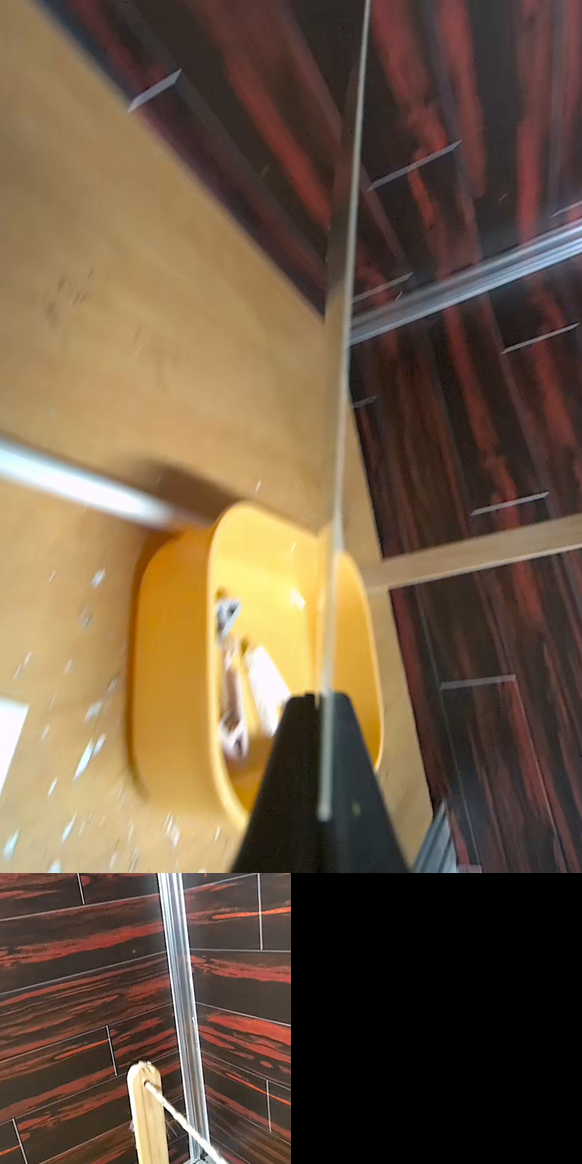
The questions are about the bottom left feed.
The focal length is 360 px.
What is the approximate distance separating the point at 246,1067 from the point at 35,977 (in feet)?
1.48

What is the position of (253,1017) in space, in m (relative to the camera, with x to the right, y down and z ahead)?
(0.202, 0.000, 0.670)

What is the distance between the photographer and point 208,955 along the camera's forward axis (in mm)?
747

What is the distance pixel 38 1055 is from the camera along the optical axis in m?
0.70

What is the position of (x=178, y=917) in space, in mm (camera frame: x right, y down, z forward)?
(71, -198, 786)

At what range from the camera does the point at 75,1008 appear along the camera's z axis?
2.381ft

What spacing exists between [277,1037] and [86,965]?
38.7 cm

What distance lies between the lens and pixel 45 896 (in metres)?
0.67

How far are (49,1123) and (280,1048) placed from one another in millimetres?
479

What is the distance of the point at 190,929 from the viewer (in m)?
0.78

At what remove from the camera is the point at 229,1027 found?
0.74 meters

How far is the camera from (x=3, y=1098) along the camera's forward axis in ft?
2.22

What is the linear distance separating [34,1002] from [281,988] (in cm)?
44.4

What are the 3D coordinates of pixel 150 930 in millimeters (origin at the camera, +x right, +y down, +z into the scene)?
(11, -174, 790)

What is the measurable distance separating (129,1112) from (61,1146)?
0.17m

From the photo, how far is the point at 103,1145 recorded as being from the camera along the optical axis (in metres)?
0.81

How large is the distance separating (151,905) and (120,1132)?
0.49m

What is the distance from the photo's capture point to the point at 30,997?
67.5 cm
